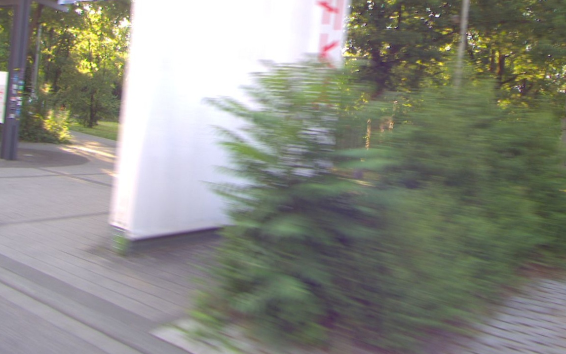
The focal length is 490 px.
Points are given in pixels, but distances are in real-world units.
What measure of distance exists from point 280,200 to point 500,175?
3.97 meters

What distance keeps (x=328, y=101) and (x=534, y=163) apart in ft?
16.2

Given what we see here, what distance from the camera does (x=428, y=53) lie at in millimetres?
16783

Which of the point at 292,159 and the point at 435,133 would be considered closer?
the point at 292,159

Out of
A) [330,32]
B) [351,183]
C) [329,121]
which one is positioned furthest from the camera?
[330,32]

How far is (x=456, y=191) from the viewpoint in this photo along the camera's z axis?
5.43 m

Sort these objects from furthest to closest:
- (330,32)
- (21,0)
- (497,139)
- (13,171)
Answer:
(21,0) → (13,171) → (330,32) → (497,139)

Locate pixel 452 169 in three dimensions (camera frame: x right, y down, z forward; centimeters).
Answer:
(181, -8, 507)

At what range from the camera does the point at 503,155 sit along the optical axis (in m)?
6.64

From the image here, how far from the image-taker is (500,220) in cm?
568

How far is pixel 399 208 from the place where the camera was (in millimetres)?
3883

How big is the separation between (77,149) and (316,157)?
1476cm

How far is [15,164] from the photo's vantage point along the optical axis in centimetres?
1175

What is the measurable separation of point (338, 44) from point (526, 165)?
3.53m

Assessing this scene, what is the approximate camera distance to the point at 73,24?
53.6ft

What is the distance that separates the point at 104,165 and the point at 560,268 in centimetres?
1082

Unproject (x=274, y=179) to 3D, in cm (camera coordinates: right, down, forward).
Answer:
(-6, 2, 372)

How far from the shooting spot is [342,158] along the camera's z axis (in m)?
3.52

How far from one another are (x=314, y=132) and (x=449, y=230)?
69.3 inches

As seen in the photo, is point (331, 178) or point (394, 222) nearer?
point (331, 178)

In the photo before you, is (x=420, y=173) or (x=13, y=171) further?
(x=13, y=171)

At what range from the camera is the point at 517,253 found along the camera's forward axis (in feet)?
17.7

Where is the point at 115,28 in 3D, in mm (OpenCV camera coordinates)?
(-5665, -4886, 16882)
